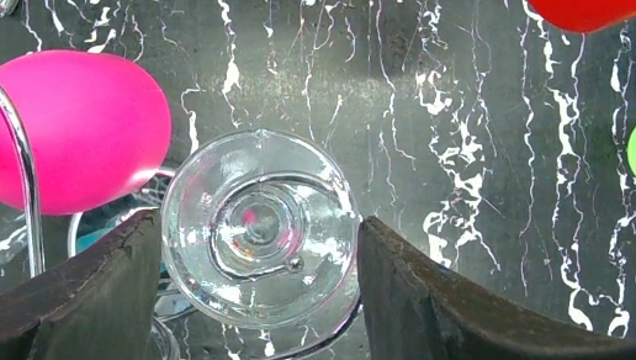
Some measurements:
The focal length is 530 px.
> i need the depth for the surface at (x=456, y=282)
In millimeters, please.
It's roughly 99 millimeters from the lens.
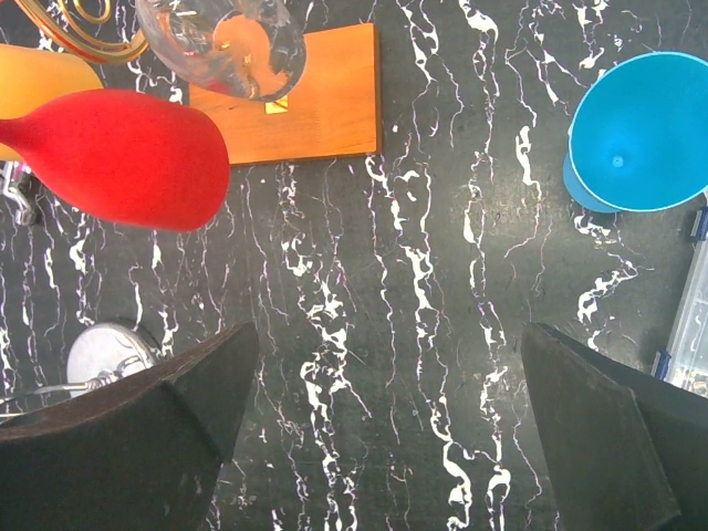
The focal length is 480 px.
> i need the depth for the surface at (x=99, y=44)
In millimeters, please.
It's roughly 306 millimeters from the lens.
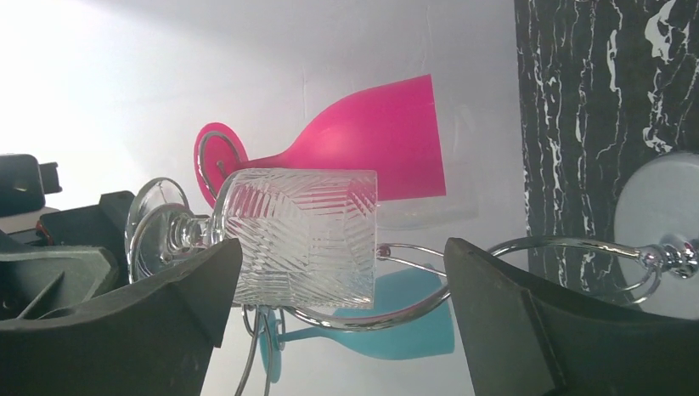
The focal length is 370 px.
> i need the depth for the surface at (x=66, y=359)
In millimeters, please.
It's roughly 57 millimeters from the lens.
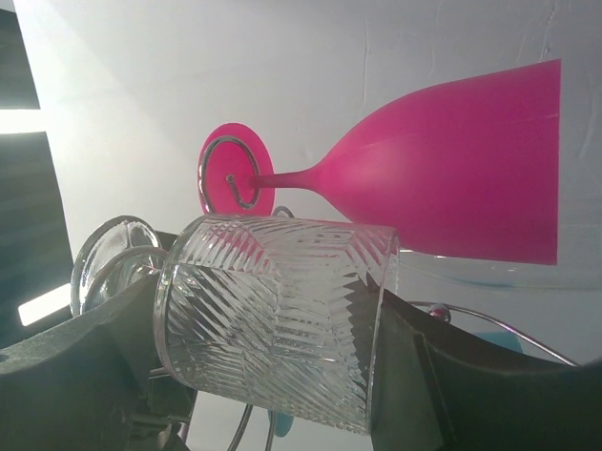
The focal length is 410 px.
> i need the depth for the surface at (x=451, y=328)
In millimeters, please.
It's roughly 96 millimeters from the lens.
